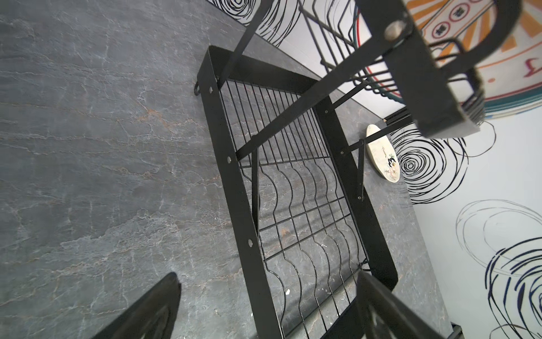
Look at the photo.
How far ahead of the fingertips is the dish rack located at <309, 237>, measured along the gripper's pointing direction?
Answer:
About 19.3 cm
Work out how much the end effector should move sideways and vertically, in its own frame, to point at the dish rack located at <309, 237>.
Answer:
Right: 7.5 cm, down: 16.3 cm
